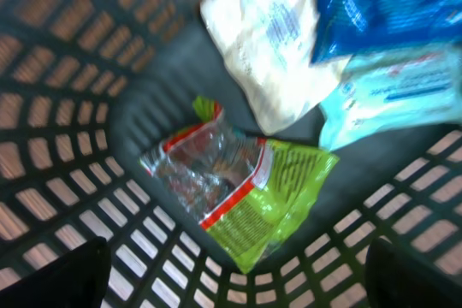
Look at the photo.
How far left or right should I steer the arm to line up with the blue pack at x=364, y=26?
[A] right by 89 mm
[B] left by 89 mm
=> [A] right by 89 mm
How far left or right should I steer the arm to line up with the white packet at x=260, y=29?
[A] left by 21 mm
[B] right by 21 mm
=> [B] right by 21 mm
How far left or right should I steer the arm to line up with the pale blue packet at x=400, y=91?
[A] right by 139 mm
[B] left by 139 mm
=> [A] right by 139 mm
How far ahead, along the approach direction, is the pale blue packet at x=400, y=91 from the gripper fingers?
[A] 158 mm
[B] 307 mm
=> [A] 158 mm
In the gripper's own frame, where vertically is the pale blue packet at x=400, y=91 compared with the gripper's line of pointing? Roughly is fine.
=> up by 19 mm
how far forward must the claw go to be level with the blue pack at x=364, y=26
[A] 135 mm
[B] 223 mm
=> [A] 135 mm
How much more forward travel do the fingers need to be level with the white packet at x=260, y=29?
[A] 359 mm
[B] 525 mm
[C] 168 mm
[D] 245 mm
=> [C] 168 mm
